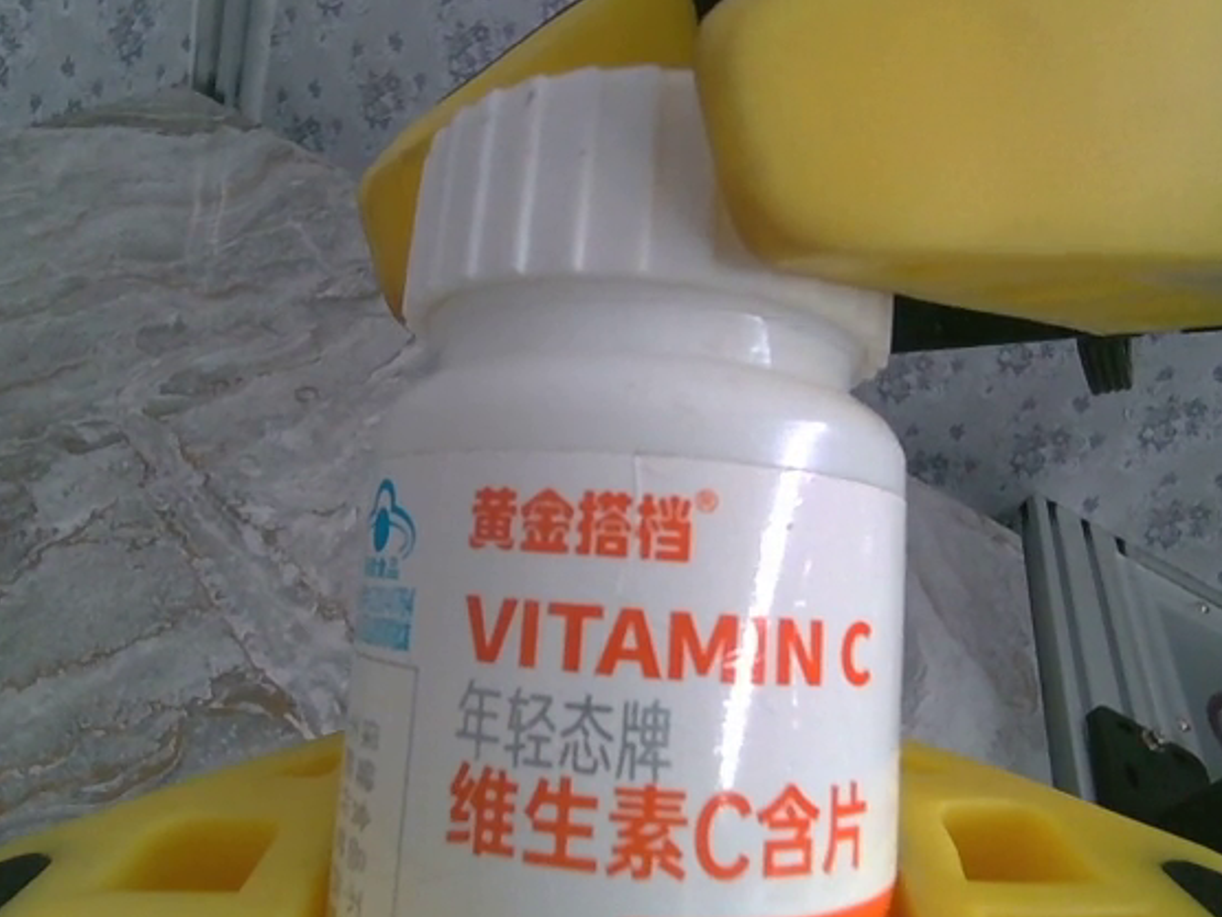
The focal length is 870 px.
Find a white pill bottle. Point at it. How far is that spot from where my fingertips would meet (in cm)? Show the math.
Where the fingertips would meet: pixel (596, 774), depth ≈ 9.3 cm
White pill bottle: pixel (620, 761), depth ≈ 5.1 cm
Ahead = object depth − fingertip depth = 5.1 − 9.3 = -4.2 cm
Right of the fingertips ≈ 0.1 cm
Down from the fingertips ≈ -1.7 cm
Distance = √(ahead² + right² + down²) = √((-4.2)² + 0.1² + (-1.7)²) = 4.5 cm
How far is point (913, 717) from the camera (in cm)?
44.0
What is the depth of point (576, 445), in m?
0.053
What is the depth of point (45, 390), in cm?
38.7
